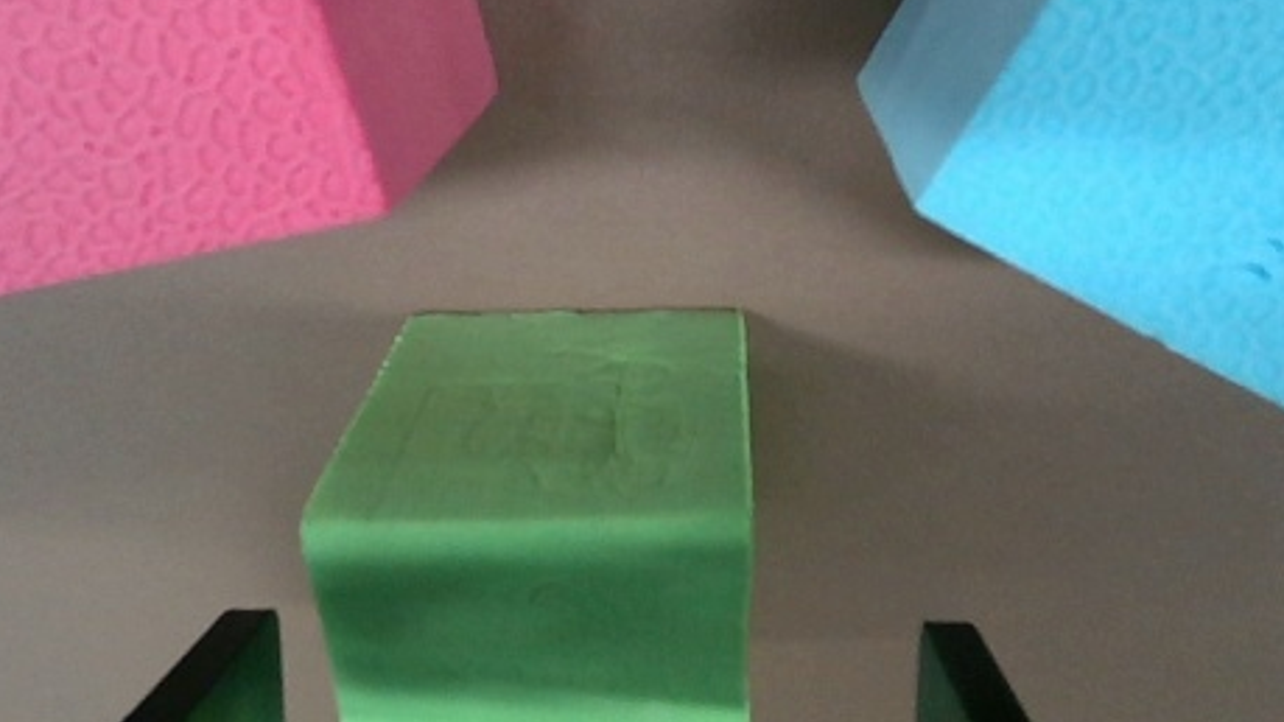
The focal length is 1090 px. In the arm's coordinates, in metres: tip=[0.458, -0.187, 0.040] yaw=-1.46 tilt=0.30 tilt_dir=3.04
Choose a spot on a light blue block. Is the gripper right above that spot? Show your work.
Light blue block: pixel (1215, 57)
Where the gripper would land: (600, 673)
Gap right in the image ≈ 0.069 m
Gap up in the image ≈ 0.096 m
Image right, in the arm's axes = (cos(yaw), sin(yaw)) = (cos(-1.46), sin(-1.46)) = (0.111, -0.994)
Image up, in the arm's axes = (-sin(yaw), cos(yaw)) = (0.994, 0.111)
Move = gap right * image right + gap up * image up = 0.069 * (0.111, -0.994) + 0.096 * (0.994, 0.111) = (0.103, -0.058) m
New position = tip + move = (0.458, -0.187) + (0.103, -0.058) = (0.561, -0.245) m
Distance to move = sqrt(0.103^2 + (-0.058)^2) = 0.118 m
Lined up (within 0.02 m)? 0.118 >= 0.02, so no
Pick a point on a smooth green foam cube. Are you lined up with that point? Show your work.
Smooth green foam cube: pixel (527, 533)
Where the gripper would land: (600, 673)
Gap right in the image ≈ -0.006 m
Gap up in the image ≈ 0.036 m
Image right, in the arm's axes = (cos(yaw), sin(yaw)) = (cos(-1.46), sin(-1.46)) = (0.111, -0.994)
Image up, in the arm's axes = (-sin(yaw), cos(yaw)) = (0.994, 0.111)
Move = gap right * image right + gap up * image up = -0.006 * (0.111, -0.994) + 0.036 * (0.994, 0.111) = (0.035, 0.010) m
New position = tip + move = (0.458, -0.187) + (0.035, 0.010) = (0.493, -0.177) m
Distance to move = sqrt(0.035^2 + 0.010^2) = 0.036 m
Lined up (within 0.02 m)? 0.036 >= 0.02, so no
